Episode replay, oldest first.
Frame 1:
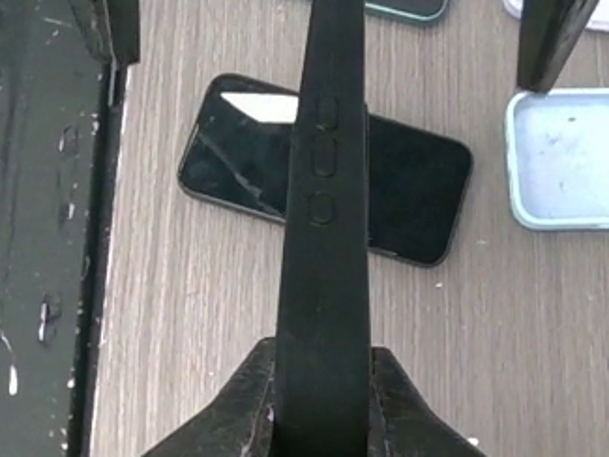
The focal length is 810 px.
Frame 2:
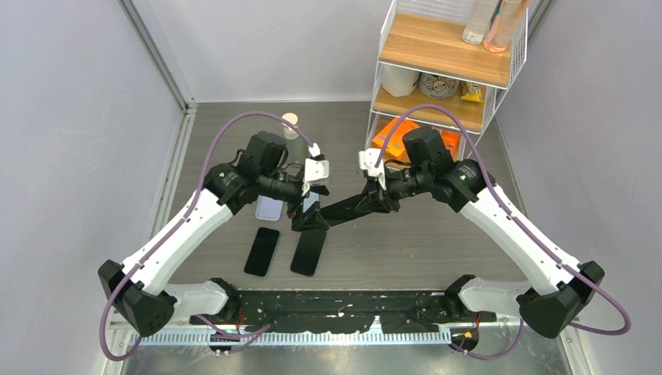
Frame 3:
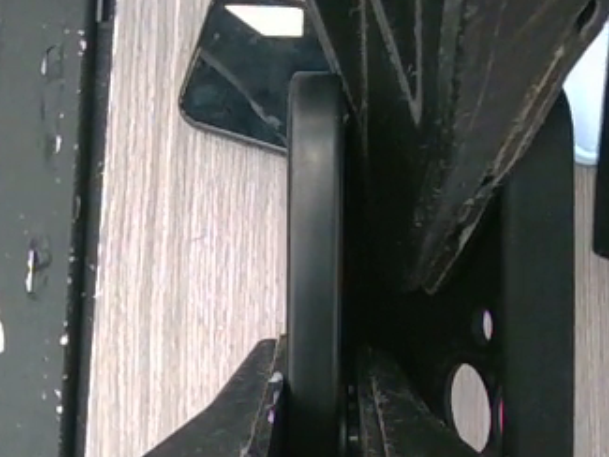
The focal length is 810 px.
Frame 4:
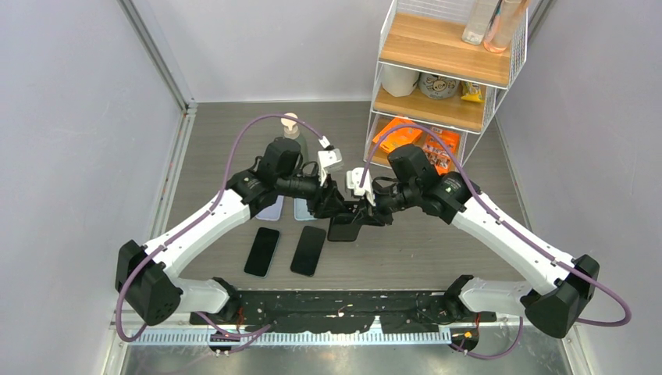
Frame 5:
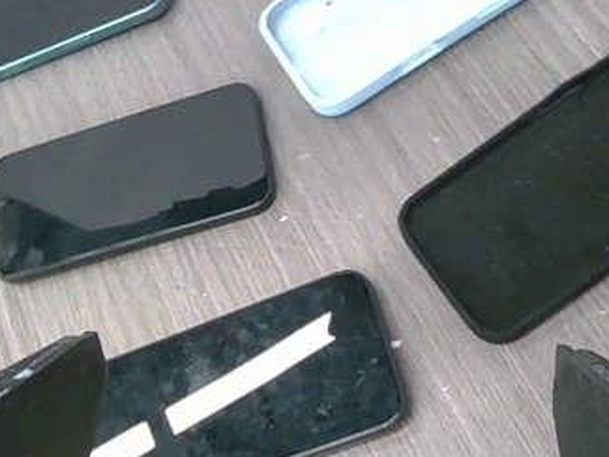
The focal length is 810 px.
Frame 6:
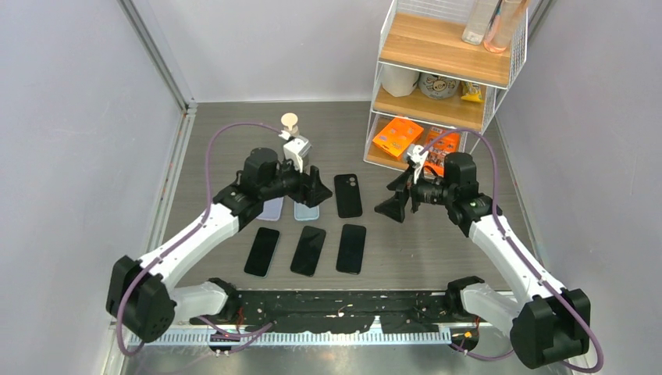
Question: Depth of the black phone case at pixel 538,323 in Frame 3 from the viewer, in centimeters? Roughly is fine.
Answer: 12 cm

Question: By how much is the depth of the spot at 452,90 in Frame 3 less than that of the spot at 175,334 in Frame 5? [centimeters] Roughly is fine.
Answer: 28 cm

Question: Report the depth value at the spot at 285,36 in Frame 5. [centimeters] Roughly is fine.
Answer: 41 cm

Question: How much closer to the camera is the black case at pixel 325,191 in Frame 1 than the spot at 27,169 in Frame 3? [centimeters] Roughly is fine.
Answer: 25 cm

